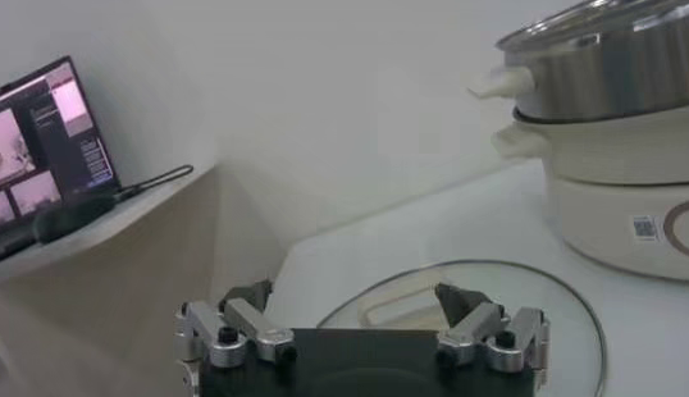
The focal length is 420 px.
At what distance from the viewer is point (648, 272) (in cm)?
34.3

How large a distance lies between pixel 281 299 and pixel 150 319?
0.433 m

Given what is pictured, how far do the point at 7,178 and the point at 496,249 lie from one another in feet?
2.990

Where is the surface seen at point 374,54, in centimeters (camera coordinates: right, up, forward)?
(4.9, 23.7, 69.1)

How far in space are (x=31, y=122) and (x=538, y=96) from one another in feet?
2.876

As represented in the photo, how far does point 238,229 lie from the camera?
798 millimetres

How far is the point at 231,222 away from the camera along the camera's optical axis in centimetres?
79.6

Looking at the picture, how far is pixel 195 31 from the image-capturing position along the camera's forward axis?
0.713 m

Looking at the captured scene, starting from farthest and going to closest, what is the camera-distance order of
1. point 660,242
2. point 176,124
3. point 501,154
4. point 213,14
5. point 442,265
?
point 176,124, point 213,14, point 442,265, point 501,154, point 660,242

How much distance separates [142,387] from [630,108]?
1.014m

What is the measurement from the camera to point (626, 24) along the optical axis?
279mm

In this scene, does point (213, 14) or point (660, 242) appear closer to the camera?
point (660, 242)

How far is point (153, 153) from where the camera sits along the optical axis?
2.560ft

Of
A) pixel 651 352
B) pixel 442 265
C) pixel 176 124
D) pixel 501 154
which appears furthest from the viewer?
pixel 176 124

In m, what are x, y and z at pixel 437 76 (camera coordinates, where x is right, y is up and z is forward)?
(0.152, 0.200, 0.690)

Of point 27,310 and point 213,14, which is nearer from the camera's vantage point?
point 213,14

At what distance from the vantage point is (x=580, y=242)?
1.298 ft

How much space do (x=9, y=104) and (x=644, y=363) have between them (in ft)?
3.365

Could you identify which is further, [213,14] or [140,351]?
[140,351]

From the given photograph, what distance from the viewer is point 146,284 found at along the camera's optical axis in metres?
0.851

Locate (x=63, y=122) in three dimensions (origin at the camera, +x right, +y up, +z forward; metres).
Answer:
(-0.527, 0.143, 0.774)

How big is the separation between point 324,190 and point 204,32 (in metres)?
0.341

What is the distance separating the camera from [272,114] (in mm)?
736
